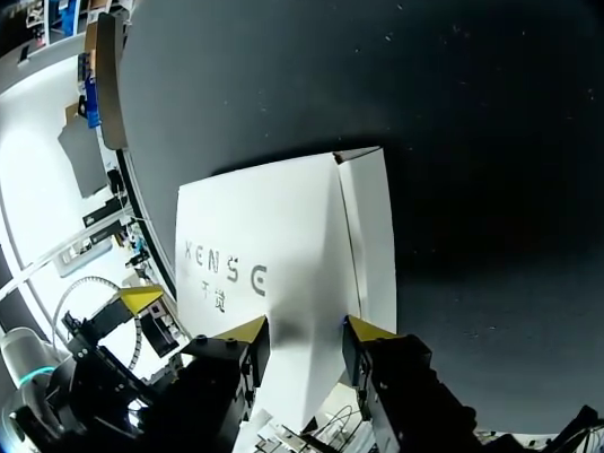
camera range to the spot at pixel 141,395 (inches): 5.8
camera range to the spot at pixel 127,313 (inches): 5.9
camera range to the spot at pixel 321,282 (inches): 3.7
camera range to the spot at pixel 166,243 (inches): 22.2
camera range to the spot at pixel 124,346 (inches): 91.2
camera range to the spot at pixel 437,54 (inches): 2.9
